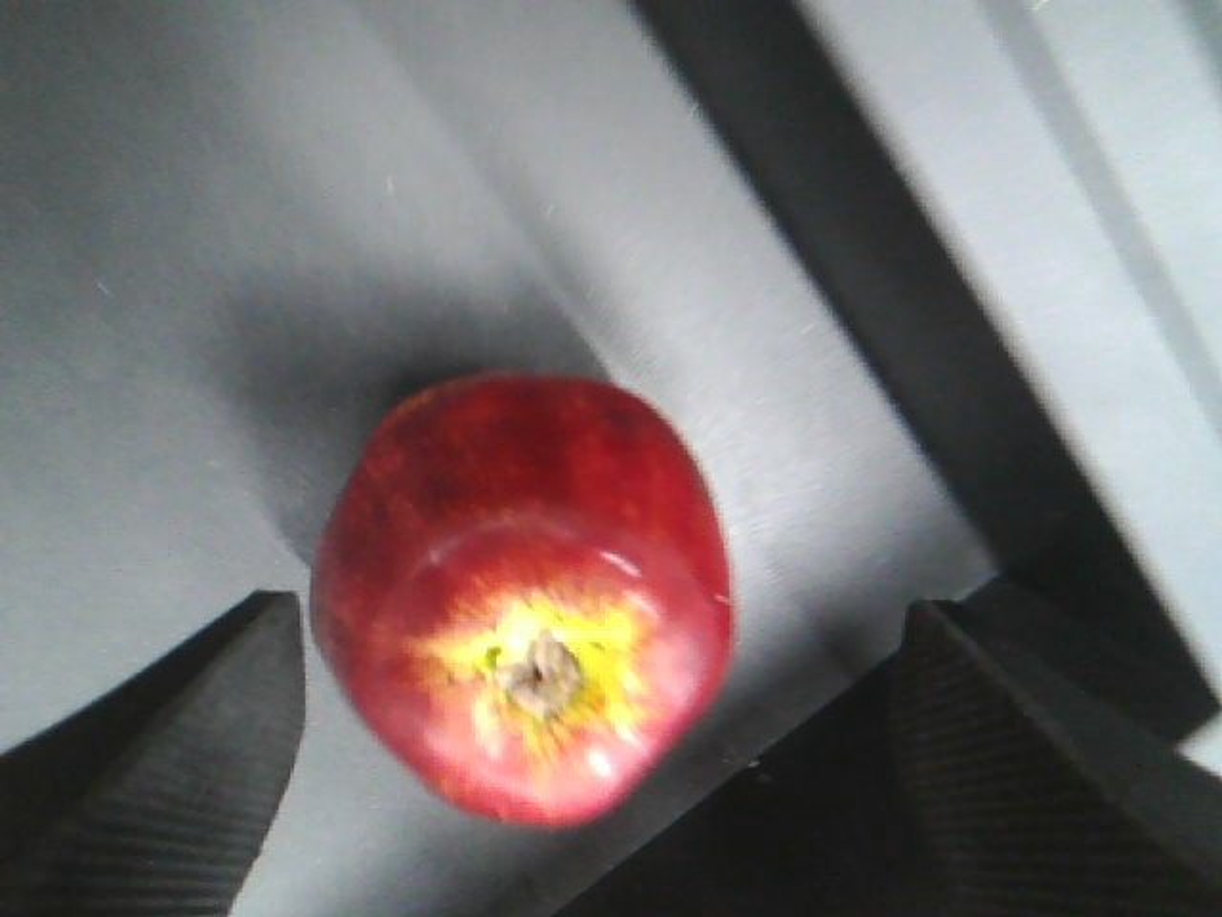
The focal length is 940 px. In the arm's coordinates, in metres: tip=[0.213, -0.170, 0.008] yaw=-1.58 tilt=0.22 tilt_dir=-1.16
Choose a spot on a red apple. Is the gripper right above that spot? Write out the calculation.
Red apple: pixel (520, 606)
Spot straight below the gripper: (584, 595)
Error right in the picture ≈ -0.009 m
Error up in the picture ≈ -0.002 m
Picture right, in the arm's axes = (cos(yaw), sin(yaw)) = (cos(-1.58), sin(-1.58)) = (-0.009, -1.000)
Picture up, in the arm's axes = (-sin(yaw), cos(yaw)) = (1.000, -0.009)
Move = error right × picture right + error up × picture up = -0.009 × (-0.009, -1.000) + (-0.002) × (1.000, -0.009) = (-0.002, 0.009) m
Goal = tip + move = (0.213, -0.170) + (-0.002, 0.009) = (0.211, -0.161) m
Length of the move = √((-0.002)² + 0.009²) = 0.009 m
Lined up (within 0.02 m)? 0.009 < 0.02, so yes
